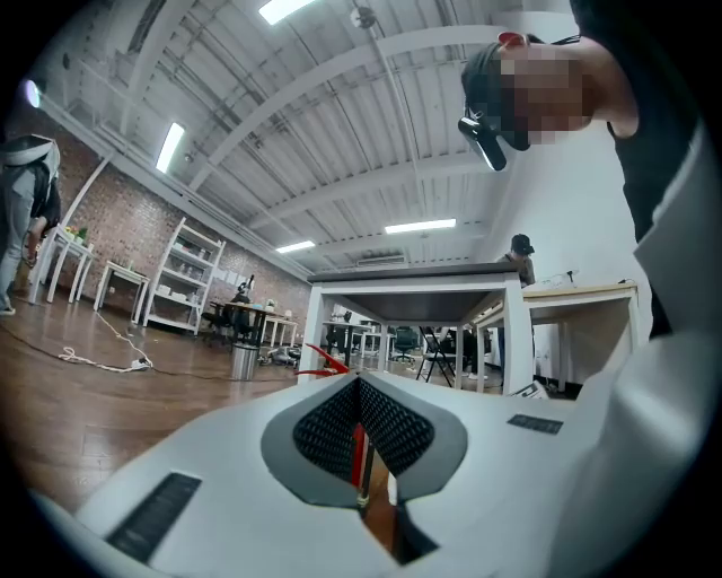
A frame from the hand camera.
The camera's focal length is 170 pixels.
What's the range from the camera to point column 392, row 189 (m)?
2.750 m
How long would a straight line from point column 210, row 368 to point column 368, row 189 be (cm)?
306.8 cm
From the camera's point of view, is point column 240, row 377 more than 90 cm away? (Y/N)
Y
